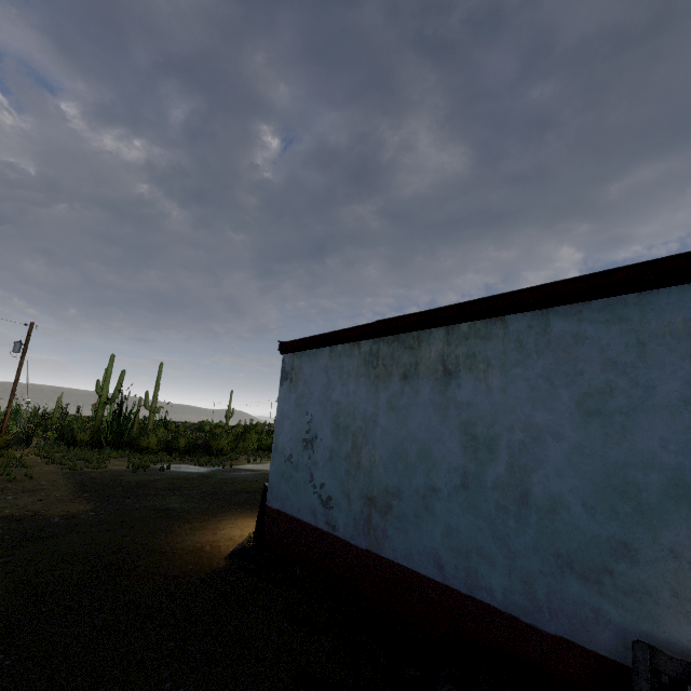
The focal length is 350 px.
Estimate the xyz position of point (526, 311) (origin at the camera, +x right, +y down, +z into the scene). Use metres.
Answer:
(2.08, -0.39, 3.97)

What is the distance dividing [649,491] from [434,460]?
83.6 inches

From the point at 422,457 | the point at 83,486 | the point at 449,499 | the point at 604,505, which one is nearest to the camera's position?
the point at 604,505

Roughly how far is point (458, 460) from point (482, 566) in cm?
112

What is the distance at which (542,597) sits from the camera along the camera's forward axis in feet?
11.0

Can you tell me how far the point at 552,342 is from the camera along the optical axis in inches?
146

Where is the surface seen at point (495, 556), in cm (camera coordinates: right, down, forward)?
(161, 228, 373)

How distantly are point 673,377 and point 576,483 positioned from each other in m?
1.26

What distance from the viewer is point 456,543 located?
4.07 metres

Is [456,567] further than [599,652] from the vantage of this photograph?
Yes

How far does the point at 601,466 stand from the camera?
320 cm

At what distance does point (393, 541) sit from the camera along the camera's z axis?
4711 mm

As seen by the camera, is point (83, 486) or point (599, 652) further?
point (83, 486)

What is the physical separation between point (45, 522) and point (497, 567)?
10.1 meters

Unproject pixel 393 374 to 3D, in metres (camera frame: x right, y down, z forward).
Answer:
(0.74, 0.44, 5.29)

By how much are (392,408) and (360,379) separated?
87 centimetres

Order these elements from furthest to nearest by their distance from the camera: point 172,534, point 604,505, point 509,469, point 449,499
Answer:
point 172,534 > point 449,499 > point 509,469 > point 604,505

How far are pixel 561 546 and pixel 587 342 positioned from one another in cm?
200

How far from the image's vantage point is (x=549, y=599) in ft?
10.8

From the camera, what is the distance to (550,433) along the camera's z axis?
3568mm

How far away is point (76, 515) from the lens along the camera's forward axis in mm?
8898

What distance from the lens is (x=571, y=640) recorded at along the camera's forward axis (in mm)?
3119
